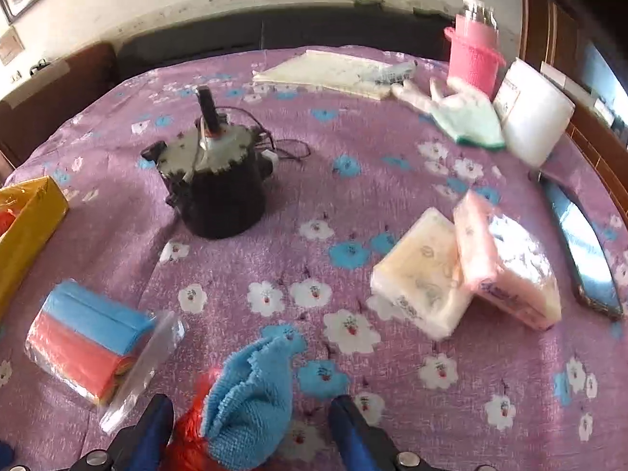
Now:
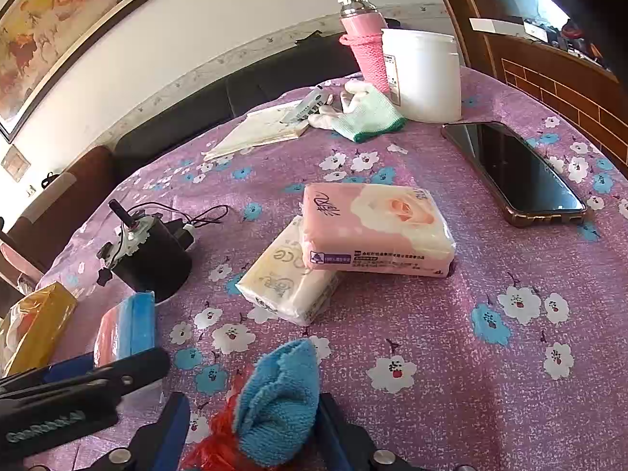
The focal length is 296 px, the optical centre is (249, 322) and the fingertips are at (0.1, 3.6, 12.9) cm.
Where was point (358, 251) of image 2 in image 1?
[517, 295]
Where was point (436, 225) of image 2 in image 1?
[555, 291]
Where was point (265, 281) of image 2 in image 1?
[415, 280]
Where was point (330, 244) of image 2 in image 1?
[505, 281]
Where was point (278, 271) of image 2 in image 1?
[429, 273]
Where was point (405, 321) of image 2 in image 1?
[513, 364]
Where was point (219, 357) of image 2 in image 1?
[335, 354]
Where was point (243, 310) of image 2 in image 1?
[360, 295]
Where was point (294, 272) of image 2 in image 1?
[442, 281]
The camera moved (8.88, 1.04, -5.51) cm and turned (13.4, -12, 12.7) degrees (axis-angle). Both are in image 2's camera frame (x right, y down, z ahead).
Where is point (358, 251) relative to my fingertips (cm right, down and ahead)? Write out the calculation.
Same point in image 1: (517, 295)
Lens distortion: too large to triangulate
Depth by eye ~ 13.0 cm
Right of the camera ~ 5.2 cm
Down from the camera ~ -3.4 cm
Offset = (right, down, depth) - fingertips = (5.2, -3.4, 13.0) - (0.1, 3.6, 12.9) = (5.1, -7.0, 0.1) cm
Between the fingers? no
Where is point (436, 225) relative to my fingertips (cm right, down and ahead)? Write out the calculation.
Same point in image 1: (555, 291)
Lens distortion: too large to triangulate
Depth by eye ~ 12.1 cm
Right of the camera ~ 9.4 cm
Down from the camera ~ -4.9 cm
Offset = (right, down, depth) - fingertips = (9.4, -4.9, 12.1) - (0.1, 3.6, 12.9) = (9.3, -8.5, -0.8) cm
Between the fingers? no
